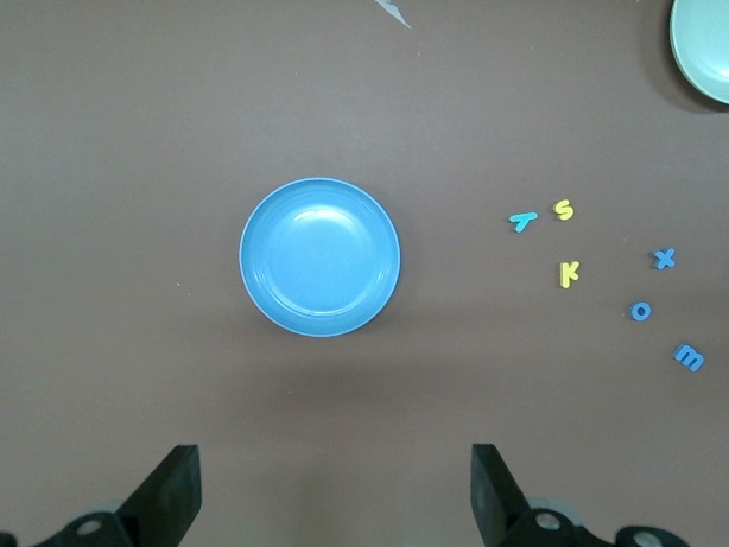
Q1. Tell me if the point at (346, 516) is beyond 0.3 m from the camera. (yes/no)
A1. yes

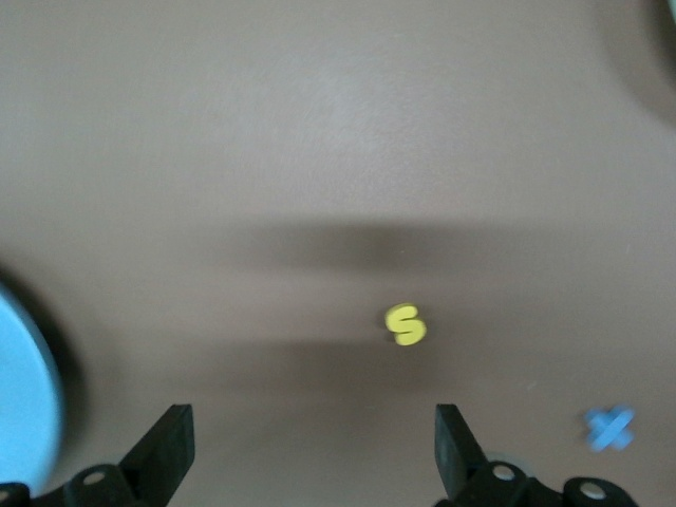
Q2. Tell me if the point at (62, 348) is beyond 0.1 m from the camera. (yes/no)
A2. yes

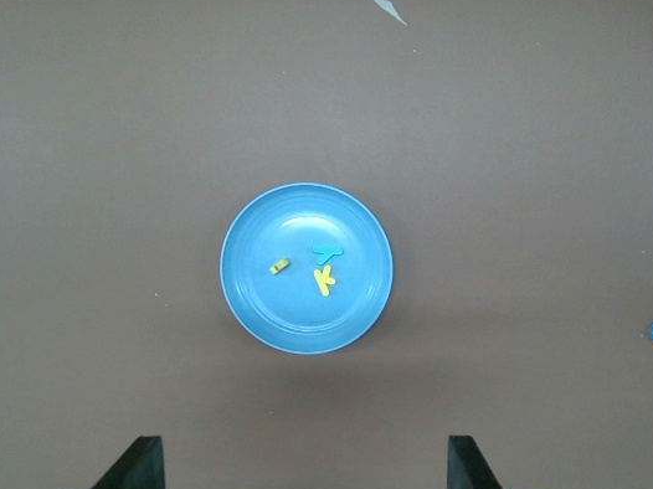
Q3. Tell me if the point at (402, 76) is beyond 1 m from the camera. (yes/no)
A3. no

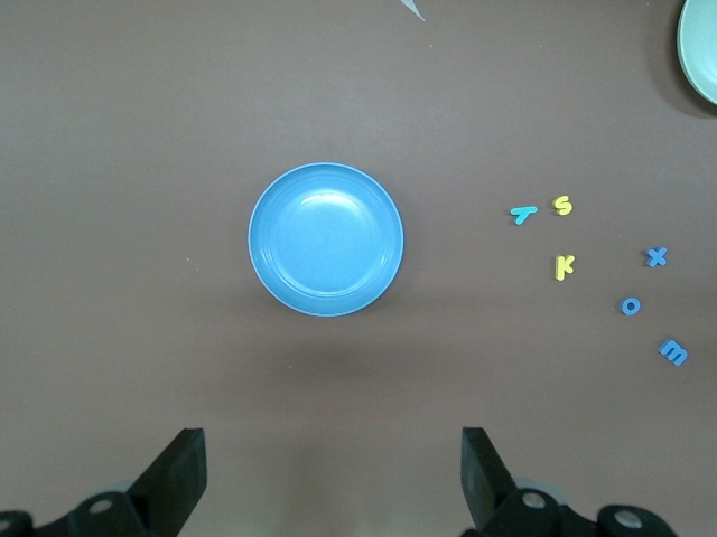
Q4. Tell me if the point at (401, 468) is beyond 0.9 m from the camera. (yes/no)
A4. no

